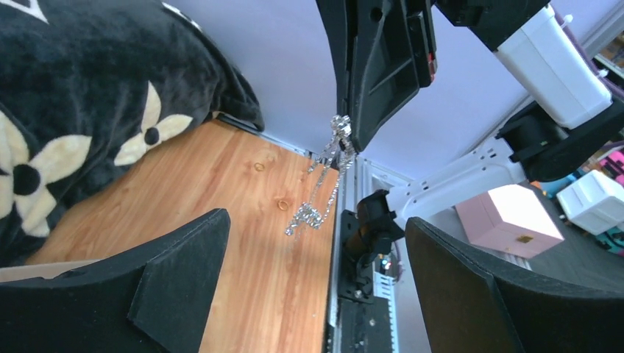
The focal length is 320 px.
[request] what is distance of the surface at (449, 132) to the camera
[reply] It's 784 mm away.
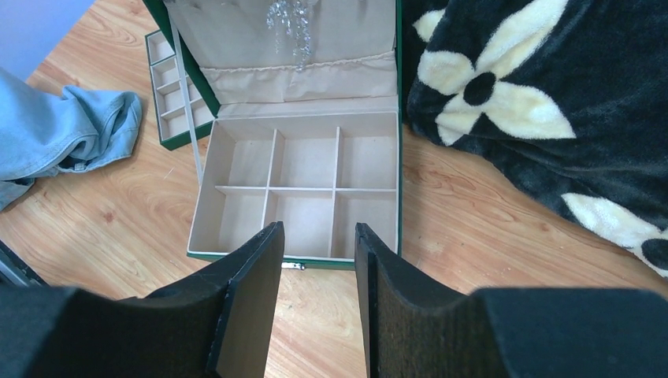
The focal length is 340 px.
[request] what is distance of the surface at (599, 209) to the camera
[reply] It's 288 mm away.
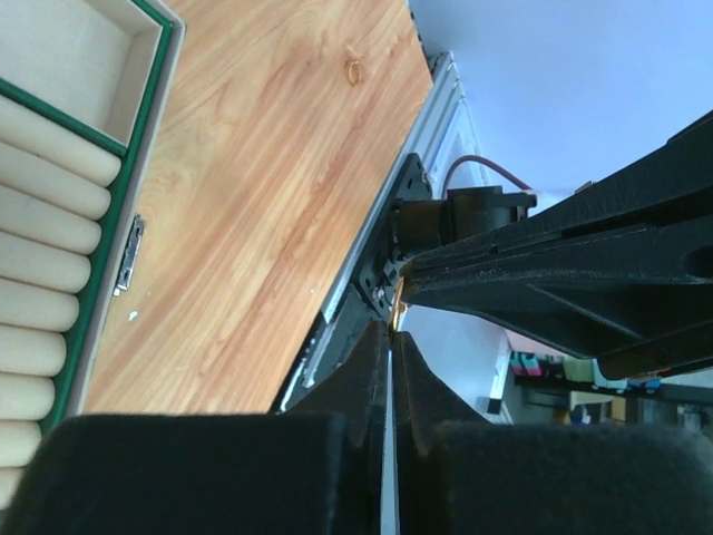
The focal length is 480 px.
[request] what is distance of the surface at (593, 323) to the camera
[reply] It's 162 mm away.
